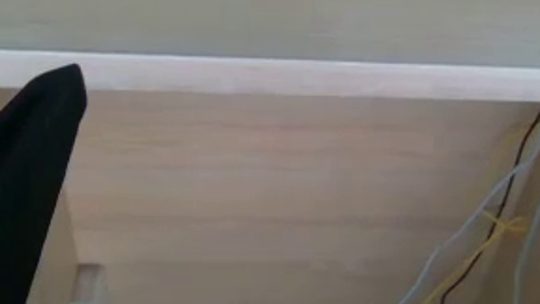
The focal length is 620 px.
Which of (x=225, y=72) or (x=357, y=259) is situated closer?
(x=225, y=72)

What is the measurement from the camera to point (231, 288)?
113.1cm

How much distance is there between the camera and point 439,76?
286 millimetres

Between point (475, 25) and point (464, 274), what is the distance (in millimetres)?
872

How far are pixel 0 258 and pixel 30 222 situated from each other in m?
0.012

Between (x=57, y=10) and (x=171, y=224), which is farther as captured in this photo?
(x=171, y=224)

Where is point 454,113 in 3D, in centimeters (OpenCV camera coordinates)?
(26.4, -5.5, 88.0)

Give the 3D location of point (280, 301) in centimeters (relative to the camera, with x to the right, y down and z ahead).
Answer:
(1.7, 27.5, 115.7)

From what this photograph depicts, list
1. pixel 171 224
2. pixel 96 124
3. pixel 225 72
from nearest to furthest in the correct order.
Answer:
pixel 225 72 → pixel 96 124 → pixel 171 224

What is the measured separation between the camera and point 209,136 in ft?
2.909

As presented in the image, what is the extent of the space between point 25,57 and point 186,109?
576 millimetres

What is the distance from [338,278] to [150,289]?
339 millimetres

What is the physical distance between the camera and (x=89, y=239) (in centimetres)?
103.5

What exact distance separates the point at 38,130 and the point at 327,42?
0.666 ft

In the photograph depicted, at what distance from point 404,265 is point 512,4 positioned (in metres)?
0.824

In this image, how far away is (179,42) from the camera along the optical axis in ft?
0.931

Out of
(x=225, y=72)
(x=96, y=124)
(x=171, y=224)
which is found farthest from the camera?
(x=171, y=224)

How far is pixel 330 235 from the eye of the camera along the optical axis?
1041mm

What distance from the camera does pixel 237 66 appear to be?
0.915 ft

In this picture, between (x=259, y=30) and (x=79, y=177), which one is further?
(x=79, y=177)

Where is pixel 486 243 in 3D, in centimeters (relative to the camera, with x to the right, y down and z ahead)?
(36.3, 15.4, 104.3)

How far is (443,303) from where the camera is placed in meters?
1.152

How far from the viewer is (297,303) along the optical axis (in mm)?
1161
